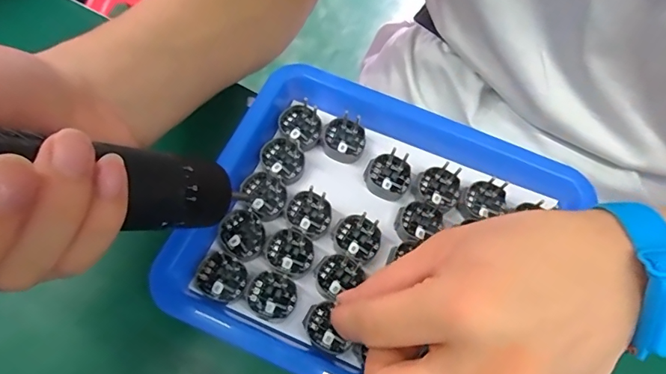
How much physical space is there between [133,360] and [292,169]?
13.7 cm

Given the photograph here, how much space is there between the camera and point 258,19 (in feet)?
1.004

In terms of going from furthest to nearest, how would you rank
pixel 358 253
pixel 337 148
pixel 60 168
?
pixel 337 148, pixel 358 253, pixel 60 168

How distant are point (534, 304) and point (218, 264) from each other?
0.535 ft

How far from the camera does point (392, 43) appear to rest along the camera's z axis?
433 mm

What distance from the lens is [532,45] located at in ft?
0.949

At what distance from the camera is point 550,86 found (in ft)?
0.988

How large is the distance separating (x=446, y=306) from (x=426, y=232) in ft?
0.358

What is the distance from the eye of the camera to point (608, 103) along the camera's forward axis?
0.972ft

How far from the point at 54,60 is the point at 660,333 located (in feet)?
0.865

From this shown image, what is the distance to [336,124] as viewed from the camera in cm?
29.0

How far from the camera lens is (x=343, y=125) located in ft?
0.951

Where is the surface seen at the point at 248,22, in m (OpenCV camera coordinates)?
(-0.056, -0.110, 0.298)

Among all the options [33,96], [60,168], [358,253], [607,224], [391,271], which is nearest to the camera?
[60,168]

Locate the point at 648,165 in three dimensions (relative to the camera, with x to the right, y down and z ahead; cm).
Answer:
(22.5, -1.5, 31.8)

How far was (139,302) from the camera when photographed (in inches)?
9.38

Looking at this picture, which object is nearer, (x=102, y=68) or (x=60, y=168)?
(x=60, y=168)

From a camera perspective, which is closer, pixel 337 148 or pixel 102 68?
pixel 102 68

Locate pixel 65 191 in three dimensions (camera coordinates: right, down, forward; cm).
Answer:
(-8.3, 0.1, 13.8)

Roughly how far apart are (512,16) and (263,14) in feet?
0.541

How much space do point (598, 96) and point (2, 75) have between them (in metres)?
0.323

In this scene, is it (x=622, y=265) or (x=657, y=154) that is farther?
(x=657, y=154)

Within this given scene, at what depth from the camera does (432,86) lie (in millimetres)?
376
